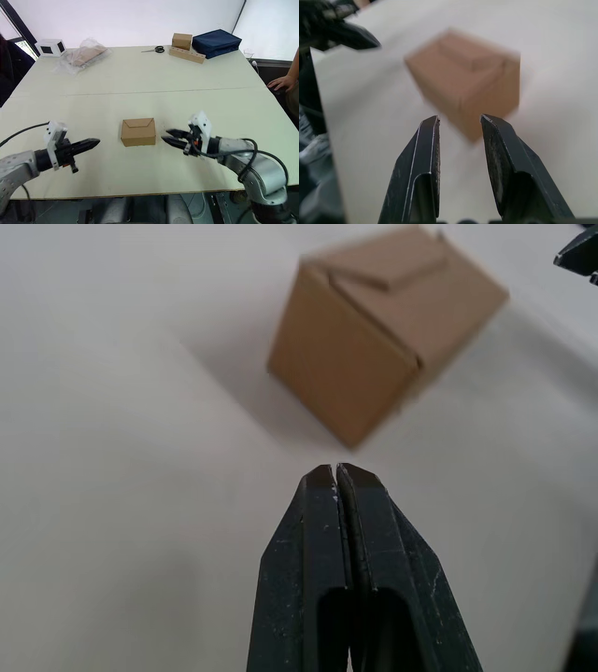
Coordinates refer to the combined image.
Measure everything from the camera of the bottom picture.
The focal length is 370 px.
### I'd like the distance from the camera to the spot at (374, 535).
Somewhere near 6.4 cm.

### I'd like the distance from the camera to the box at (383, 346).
Somewhere near 15.3 cm.

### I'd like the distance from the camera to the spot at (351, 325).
Somewhere near 15.7 cm.

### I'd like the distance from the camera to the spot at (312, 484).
Somewhere near 7.9 cm.

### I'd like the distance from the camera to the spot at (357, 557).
Somewhere near 6.3 cm.

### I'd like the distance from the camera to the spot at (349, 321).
Somewhere near 15.7 cm.

